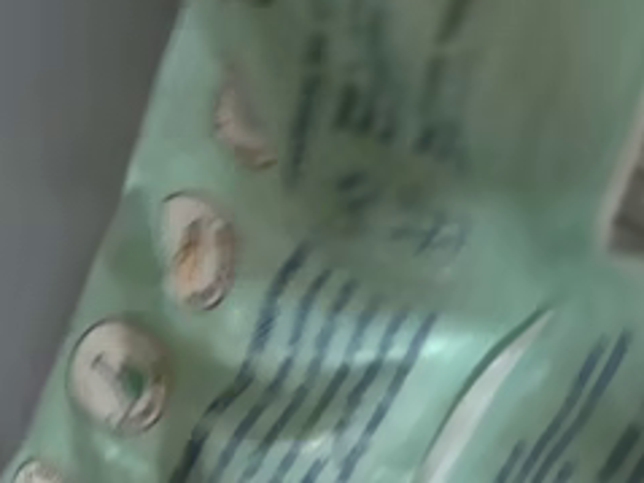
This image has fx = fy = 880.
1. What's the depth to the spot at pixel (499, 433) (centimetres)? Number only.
8.1
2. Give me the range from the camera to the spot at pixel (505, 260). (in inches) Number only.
3.1
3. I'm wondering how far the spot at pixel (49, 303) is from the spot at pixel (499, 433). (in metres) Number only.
0.074
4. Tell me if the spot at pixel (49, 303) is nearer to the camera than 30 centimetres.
Yes.
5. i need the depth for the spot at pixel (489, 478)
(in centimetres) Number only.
8.2
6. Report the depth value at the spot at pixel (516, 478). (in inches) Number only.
3.2
